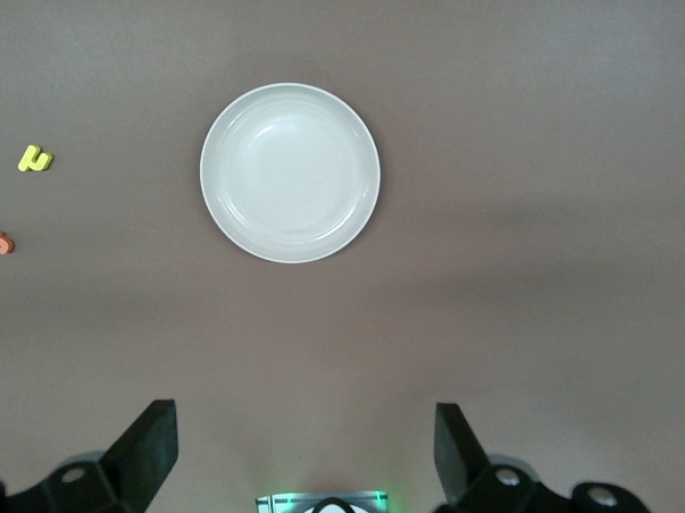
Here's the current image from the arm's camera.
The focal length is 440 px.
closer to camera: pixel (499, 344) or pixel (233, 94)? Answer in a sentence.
That's pixel (233, 94).

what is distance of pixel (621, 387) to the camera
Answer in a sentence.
It's roughly 24 in from the lens.

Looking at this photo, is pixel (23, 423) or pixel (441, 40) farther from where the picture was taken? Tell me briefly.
Pixel (23, 423), by depth.

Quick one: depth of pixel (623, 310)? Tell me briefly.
Close to 22 in.

